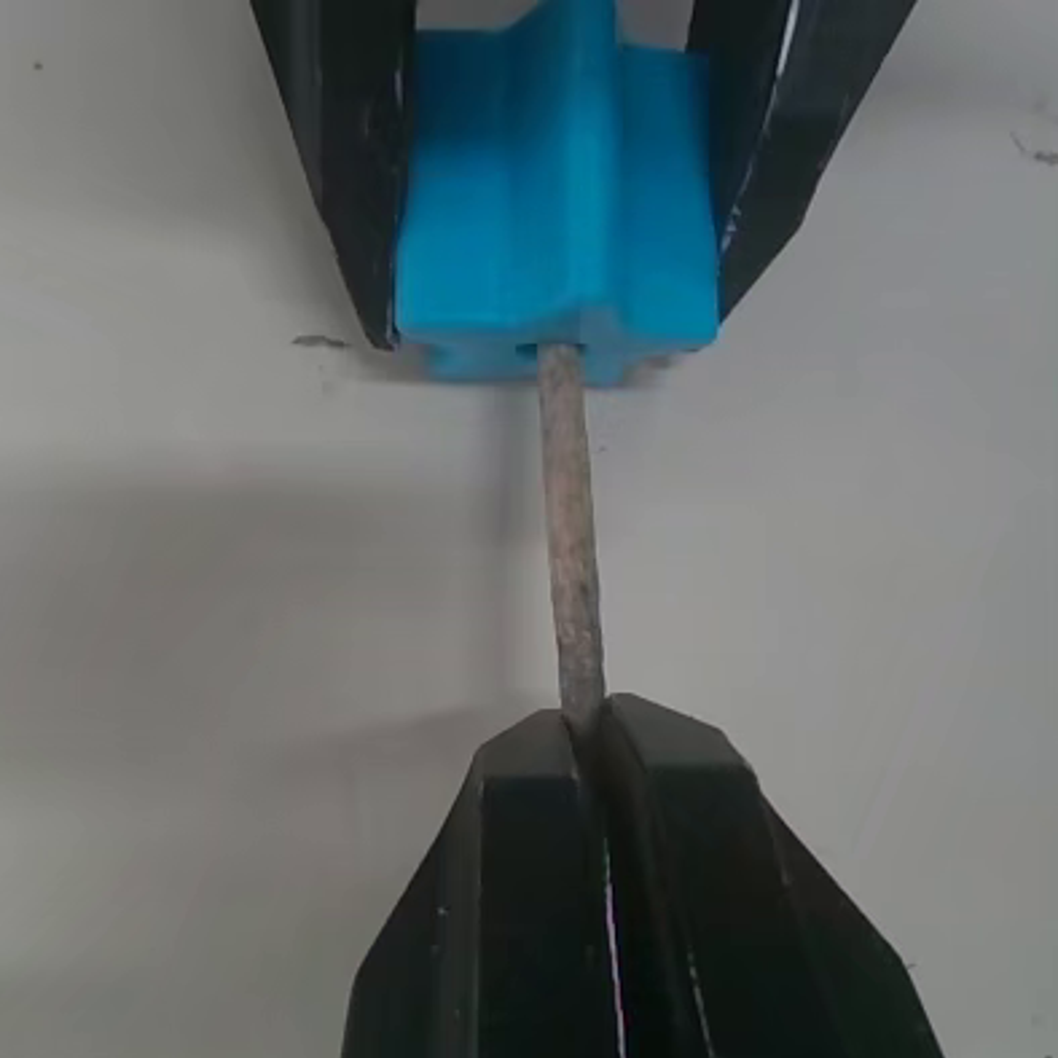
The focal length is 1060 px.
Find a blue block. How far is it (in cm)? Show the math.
Position in the image: (557, 202)
Endpoints: (409, 191), (710, 191)
Span in the image = 710 - 409 = 301 px
Physical span ≈ 2.7 cm
Distance = focal length × physical span / span in the image = 1060 × 2.7 / 301 = 9.5 cm
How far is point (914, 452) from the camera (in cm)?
12.6
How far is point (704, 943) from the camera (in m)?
0.063
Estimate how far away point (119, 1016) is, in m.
0.104
